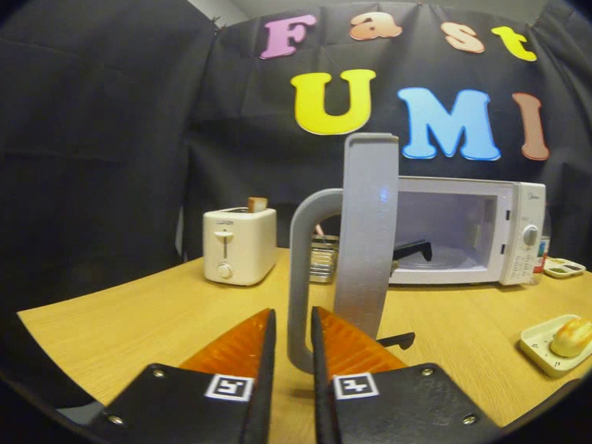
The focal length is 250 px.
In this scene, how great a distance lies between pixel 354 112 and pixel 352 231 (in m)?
0.790

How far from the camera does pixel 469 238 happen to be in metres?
0.527

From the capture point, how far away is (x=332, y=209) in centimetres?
16.1

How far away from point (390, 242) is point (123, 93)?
37.07 inches

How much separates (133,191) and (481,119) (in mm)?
1233

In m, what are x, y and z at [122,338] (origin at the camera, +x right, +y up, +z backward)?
(-0.243, -0.192, -0.259)

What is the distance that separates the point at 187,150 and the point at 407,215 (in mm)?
857

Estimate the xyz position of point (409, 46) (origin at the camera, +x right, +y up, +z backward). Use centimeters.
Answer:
(45.0, 78.2, -68.7)

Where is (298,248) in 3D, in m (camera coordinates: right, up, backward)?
(0.002, -0.020, -0.166)

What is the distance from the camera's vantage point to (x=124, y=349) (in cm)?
23.3

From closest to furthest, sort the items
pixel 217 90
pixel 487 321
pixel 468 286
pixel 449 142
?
pixel 487 321 < pixel 468 286 < pixel 449 142 < pixel 217 90

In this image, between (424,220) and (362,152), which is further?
(424,220)

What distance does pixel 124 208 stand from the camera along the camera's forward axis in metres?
0.712

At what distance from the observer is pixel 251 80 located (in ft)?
2.911

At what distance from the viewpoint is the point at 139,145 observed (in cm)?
72.4

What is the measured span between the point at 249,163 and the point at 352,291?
0.842 meters

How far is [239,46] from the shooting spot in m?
0.897

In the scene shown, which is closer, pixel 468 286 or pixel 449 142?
pixel 468 286

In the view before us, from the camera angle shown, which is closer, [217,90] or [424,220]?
[424,220]

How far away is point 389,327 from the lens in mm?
327

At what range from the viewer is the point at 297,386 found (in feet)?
0.714

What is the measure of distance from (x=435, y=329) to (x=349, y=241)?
28.1 centimetres

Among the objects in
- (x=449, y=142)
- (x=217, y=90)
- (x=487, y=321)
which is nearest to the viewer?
(x=487, y=321)
